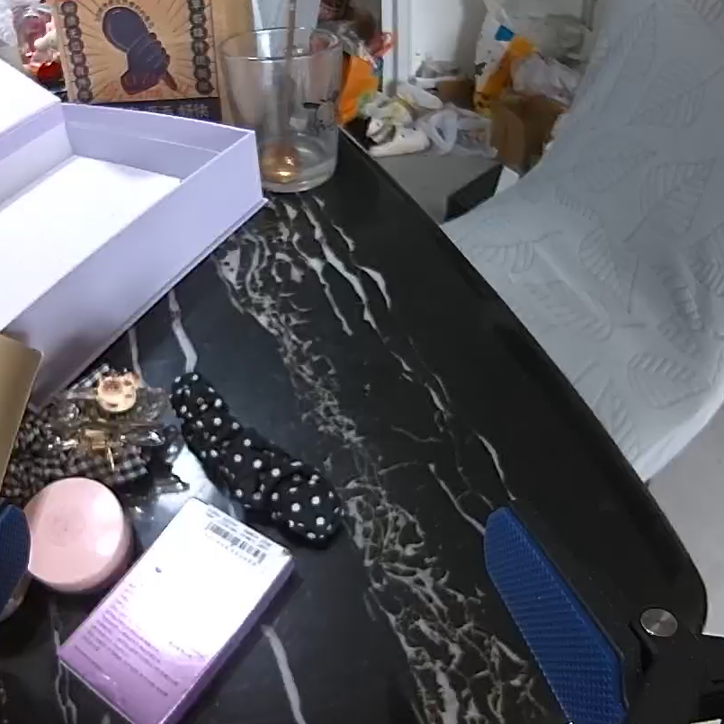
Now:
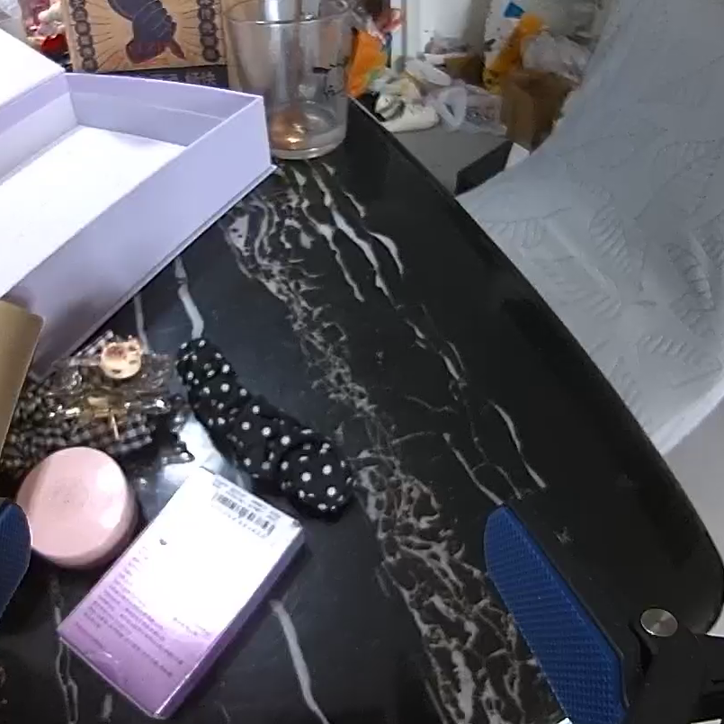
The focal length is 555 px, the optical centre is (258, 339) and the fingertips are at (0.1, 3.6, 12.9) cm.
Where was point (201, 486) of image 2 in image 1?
[194, 515]
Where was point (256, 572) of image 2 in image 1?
[248, 598]
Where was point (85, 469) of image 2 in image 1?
[83, 499]
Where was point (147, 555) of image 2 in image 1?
[142, 581]
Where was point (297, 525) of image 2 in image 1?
[287, 553]
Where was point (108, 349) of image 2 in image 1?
[104, 383]
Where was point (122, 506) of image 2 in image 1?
[119, 535]
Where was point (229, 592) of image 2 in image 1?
[222, 616]
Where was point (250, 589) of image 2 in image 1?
[242, 614]
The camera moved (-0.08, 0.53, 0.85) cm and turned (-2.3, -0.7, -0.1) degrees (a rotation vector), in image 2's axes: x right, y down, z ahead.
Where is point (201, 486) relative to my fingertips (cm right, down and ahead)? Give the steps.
Same point in image 1: (194, 515)
Lens distortion: small
Without the rotation = (194, 515) rotated by (2.3, 0.7, 0.1) degrees = (201, 490)
Shift in y = 490 - 486 = 4 px, too small to triangulate
Depth by eye ≈ 21.2 cm
Right of the camera ≈ -2.2 cm
Down from the camera ≈ 5.8 cm
From the fingertips = (right, down, depth) - fingertips = (-2.2, 5.8, 21.2) - (0.1, 3.6, 12.9) = (-2.3, 2.2, 8.3) cm
Between the fingers? no
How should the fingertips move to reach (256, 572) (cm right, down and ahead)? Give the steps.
Same point in image 1: (248, 598)
Lens distortion: too large to triangulate
Depth by eye ≈ 18.7 cm
Right of the camera ≈ -0.1 cm
Down from the camera ≈ 8.4 cm
From the fingertips = (right, down, depth) - fingertips = (-0.1, 8.4, 18.7) - (0.1, 3.6, 12.9) = (-0.2, 4.8, 5.8) cm
Between the fingers? no
